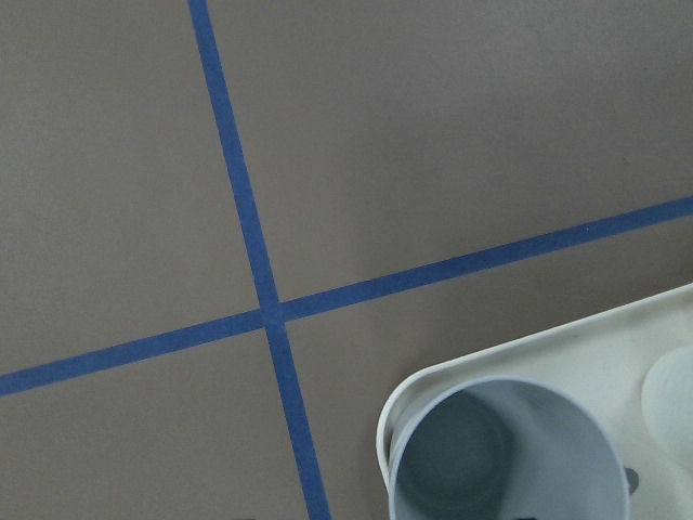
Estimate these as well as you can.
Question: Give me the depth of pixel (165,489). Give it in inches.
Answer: 9.2 in

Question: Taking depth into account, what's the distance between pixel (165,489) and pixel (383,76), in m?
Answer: 0.237 m

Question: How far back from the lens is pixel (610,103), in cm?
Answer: 27.9 cm

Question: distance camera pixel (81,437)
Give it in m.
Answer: 0.237 m

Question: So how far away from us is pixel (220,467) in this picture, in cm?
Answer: 23.7 cm

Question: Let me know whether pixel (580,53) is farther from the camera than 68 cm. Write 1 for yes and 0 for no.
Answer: 0

